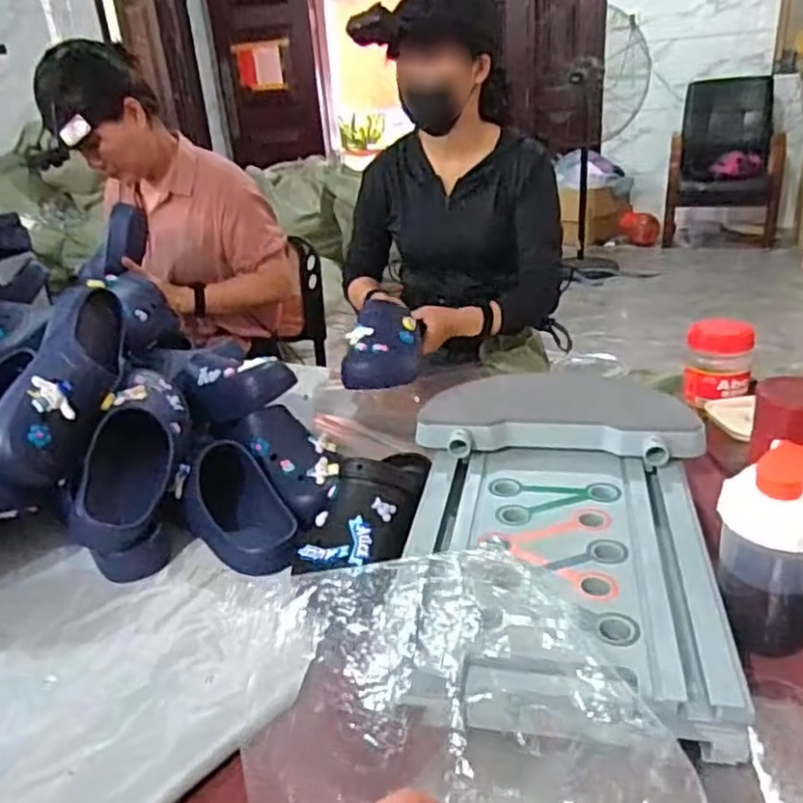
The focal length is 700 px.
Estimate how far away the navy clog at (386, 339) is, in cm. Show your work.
Endpoints: (380, 300), (380, 389)
Real size ~ 14.5 cm
Apparent size = 389 - 300 = 89 px
Depth = focal length * real size / apparent size = 700 * 14.5 / 89 = 114.0 cm
